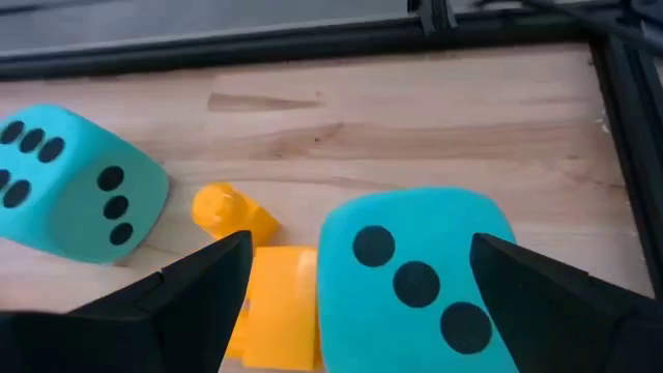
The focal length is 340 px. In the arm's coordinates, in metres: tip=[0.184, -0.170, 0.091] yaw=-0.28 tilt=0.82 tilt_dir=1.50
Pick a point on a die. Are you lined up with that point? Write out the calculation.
Die: at (415, 280)
Going straight down, the gripper lands at: (372, 261)
Gap right in the picture ≈ 0.017 m
Gap up in the picture ≈ -0.008 m
Picture right, in the arm's axes = (cos(yaw), sin(yaw)) = (cos(-0.28), sin(-0.28)) = (0.961, -0.276)
Picture up, in the arm's axes = (-sin(yaw), cos(yaw)) = (0.276, 0.961)
Move = gap right × picture right + gap up × picture up = 0.017 × (0.961, -0.276) + (-0.008) × (0.276, 0.961) = (0.014, -0.012) m
Target = tip + move = (0.184, -0.170) + (0.014, -0.012) = (0.198, -0.182) m
Distance to move = √(0.014² + (-0.012)²) = 0.018 m
Lined up (within 0.02 m)? 0.018 < 0.02, so yes
